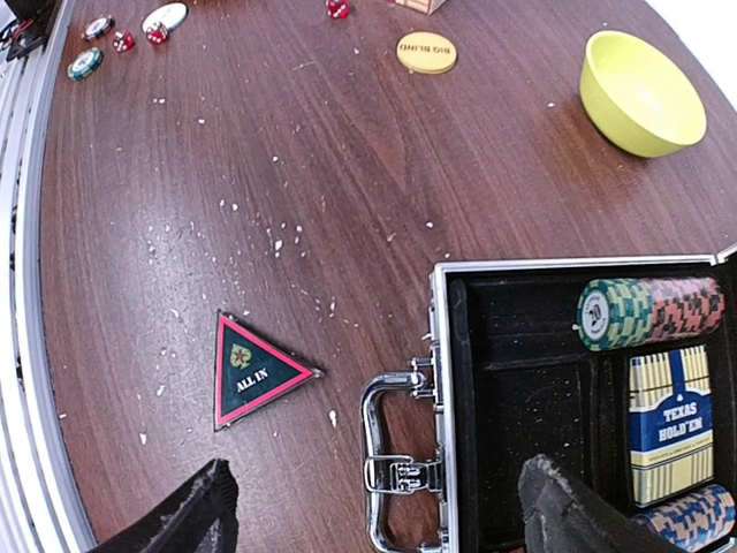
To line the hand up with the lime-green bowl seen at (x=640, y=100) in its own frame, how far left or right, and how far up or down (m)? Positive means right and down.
[+0.228, -0.120]

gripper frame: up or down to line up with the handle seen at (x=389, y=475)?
down

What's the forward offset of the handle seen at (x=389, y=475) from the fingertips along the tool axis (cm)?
6.0

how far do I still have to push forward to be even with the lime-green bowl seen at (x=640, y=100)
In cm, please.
23.6

